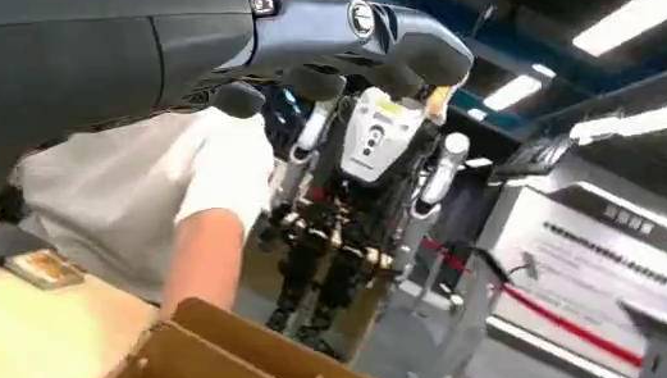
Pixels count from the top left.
far object the surface at x=457, y=145 vs the surface at x=158, y=195:
The surface at x=457, y=145.
depth at the surface at x=412, y=201:
7ft.
measured depth of the surface at x=304, y=154:
8ft.
Distance (the surface at x=457, y=145, the surface at x=158, y=195):
5ft.
